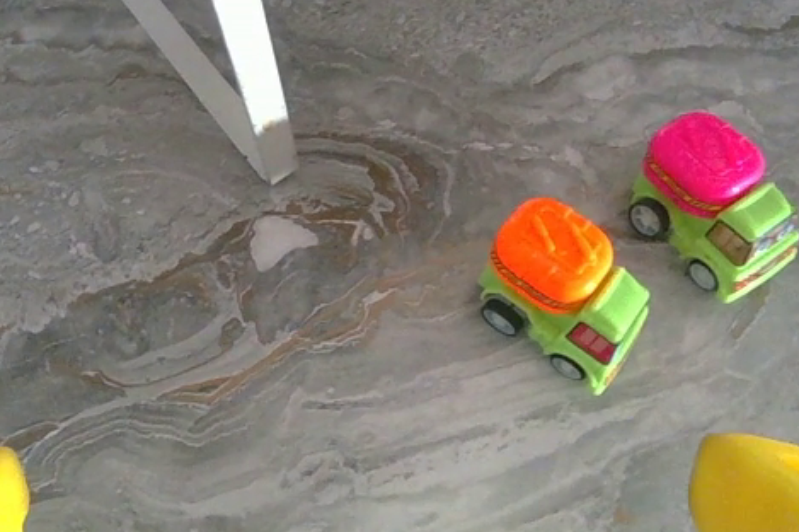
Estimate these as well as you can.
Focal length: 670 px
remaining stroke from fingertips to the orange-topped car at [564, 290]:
8 centimetres
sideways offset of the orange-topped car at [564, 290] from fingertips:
right 6 centimetres
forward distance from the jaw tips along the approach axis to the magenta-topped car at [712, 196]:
11 centimetres
